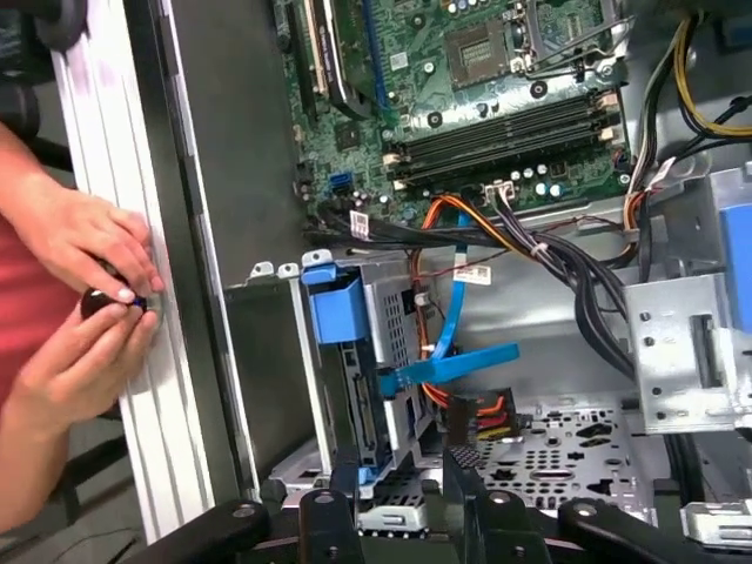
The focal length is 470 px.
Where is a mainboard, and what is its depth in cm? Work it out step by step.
Pixel: (424, 99)
Opposite edges: (291, 112), (620, 112)
Apparent span = 620 − 291 = 329 px
Actual span ≈ 25.1 cm
Depth = focal length × actual span / apparent span = 470 × 25.1 / 329 = 35.9 cm
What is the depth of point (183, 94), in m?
0.25
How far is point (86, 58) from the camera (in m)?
0.50
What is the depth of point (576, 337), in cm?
34.5
